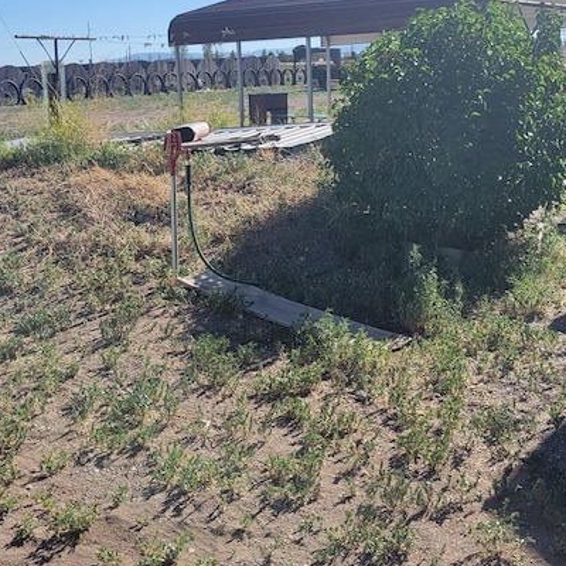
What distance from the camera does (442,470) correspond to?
3698 mm

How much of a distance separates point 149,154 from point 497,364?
536 cm

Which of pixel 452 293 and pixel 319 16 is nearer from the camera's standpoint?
pixel 452 293

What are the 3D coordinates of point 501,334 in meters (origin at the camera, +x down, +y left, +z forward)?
(0.31, -1.33, 5.11)

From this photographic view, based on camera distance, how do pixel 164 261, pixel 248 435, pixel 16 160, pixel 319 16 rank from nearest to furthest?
1. pixel 248 435
2. pixel 164 261
3. pixel 16 160
4. pixel 319 16

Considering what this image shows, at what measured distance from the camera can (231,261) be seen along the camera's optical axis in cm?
659

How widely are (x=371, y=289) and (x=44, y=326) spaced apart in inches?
88.1

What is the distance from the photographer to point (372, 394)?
442cm

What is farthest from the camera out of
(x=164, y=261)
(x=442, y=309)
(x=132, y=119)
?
(x=132, y=119)

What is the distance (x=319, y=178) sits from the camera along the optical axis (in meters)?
8.35

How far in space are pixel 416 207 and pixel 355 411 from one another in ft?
7.92

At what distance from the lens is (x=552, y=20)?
656 cm

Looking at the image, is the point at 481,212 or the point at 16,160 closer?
the point at 481,212

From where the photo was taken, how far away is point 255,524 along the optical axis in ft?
11.0

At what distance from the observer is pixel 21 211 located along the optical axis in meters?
7.86

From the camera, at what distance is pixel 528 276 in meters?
6.18

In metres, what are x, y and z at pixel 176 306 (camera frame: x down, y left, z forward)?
(0.16, 0.73, 5.74)

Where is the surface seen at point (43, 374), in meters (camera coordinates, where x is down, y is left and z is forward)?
(0.52, 1.36, 4.79)

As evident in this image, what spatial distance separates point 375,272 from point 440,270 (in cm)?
51

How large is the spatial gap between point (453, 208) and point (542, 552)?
347 centimetres

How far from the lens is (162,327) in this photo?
17.8 feet

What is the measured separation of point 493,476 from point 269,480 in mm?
961

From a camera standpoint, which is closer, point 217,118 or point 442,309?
point 442,309
